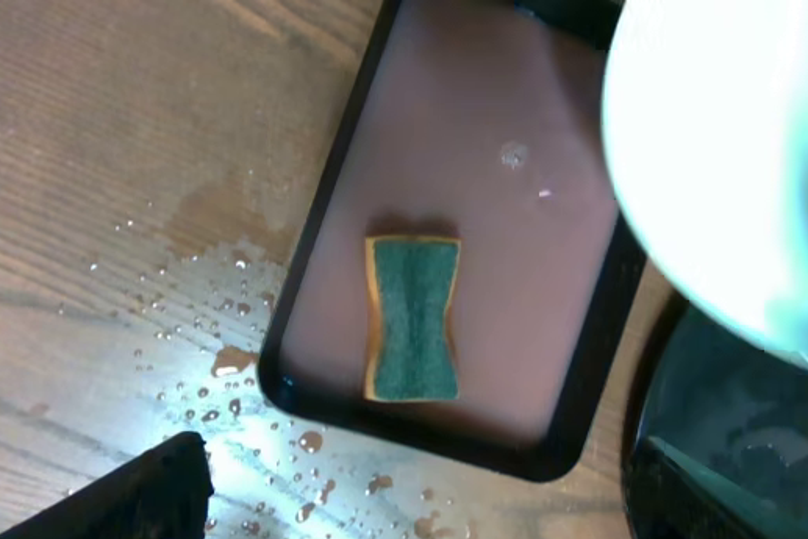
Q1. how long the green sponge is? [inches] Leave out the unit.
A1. 3.6

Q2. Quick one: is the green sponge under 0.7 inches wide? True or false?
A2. False

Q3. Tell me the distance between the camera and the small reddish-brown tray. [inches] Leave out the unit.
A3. 12.0

